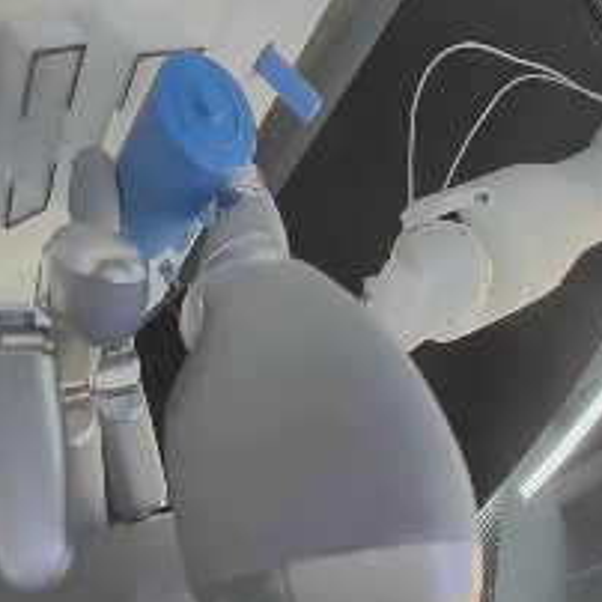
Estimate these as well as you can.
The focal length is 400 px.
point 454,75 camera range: 669 mm
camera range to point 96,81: 102 mm
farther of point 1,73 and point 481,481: point 481,481
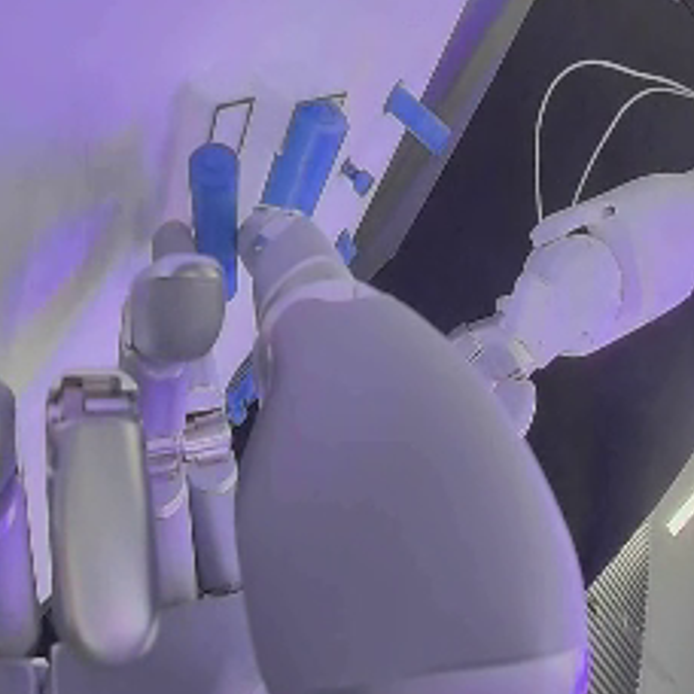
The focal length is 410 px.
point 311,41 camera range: 151 mm
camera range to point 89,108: 84 mm
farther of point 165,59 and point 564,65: point 564,65
